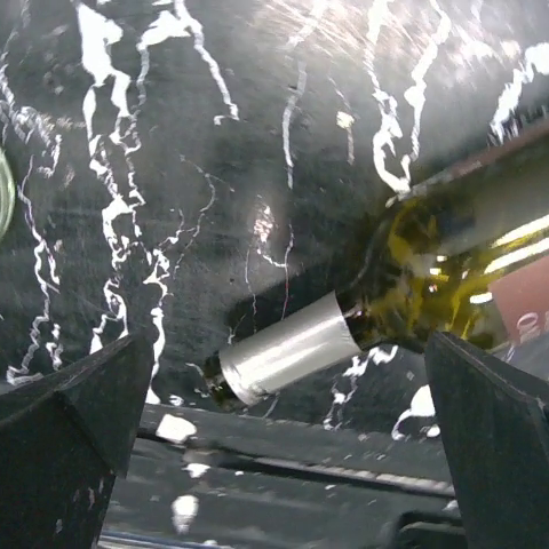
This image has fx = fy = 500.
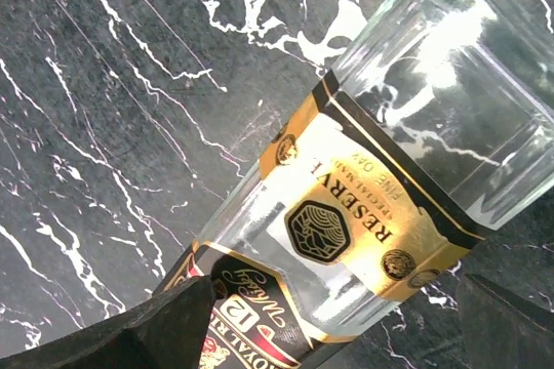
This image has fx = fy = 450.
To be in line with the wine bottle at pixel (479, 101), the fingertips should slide 35 mm right.
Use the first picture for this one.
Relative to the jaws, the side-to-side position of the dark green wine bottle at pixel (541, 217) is 91 mm right.
